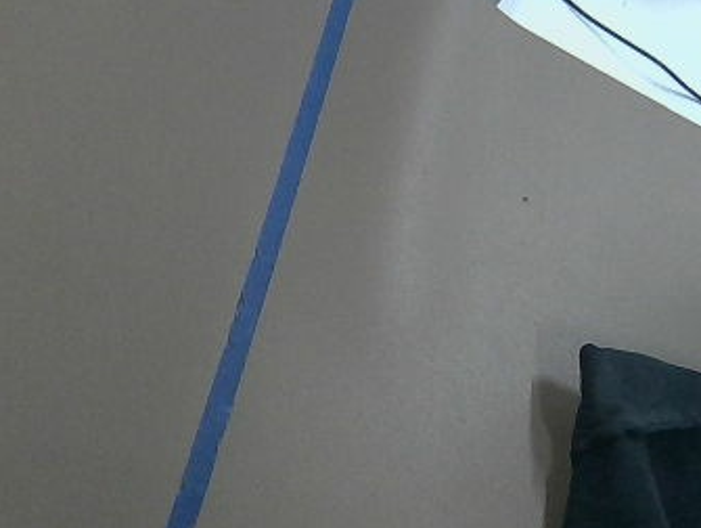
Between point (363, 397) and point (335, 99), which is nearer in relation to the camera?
point (363, 397)

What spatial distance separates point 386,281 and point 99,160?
0.132 m

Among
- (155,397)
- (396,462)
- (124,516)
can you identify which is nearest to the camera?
(124,516)

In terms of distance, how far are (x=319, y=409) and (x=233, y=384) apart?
0.121 feet

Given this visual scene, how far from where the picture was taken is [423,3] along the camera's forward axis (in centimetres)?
52.8

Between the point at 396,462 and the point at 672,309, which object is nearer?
the point at 396,462

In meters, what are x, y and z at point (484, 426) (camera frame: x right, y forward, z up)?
(0.060, 0.427, -0.072)

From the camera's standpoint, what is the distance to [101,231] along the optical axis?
39.3 centimetres

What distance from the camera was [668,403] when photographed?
0.464 meters

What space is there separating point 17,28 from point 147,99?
0.190ft

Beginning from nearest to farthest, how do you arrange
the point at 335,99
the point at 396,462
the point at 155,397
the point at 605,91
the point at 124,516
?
the point at 124,516 < the point at 155,397 < the point at 396,462 < the point at 335,99 < the point at 605,91

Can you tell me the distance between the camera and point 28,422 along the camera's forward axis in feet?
1.138

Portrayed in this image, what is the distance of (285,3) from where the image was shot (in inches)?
19.24

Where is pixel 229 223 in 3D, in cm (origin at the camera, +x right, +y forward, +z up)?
(-5.1, 41.9, 1.7)

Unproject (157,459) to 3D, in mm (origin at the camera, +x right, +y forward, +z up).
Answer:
(-71, 360, -73)

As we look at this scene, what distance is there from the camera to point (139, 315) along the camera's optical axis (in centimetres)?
38.3

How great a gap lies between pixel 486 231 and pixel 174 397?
183 mm

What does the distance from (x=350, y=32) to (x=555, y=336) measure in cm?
18.2

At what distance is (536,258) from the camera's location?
1.590 feet

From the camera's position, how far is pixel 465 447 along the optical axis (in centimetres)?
41.8

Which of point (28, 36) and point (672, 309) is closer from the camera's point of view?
point (28, 36)

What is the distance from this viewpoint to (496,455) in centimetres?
42.3

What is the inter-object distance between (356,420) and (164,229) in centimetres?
11.1
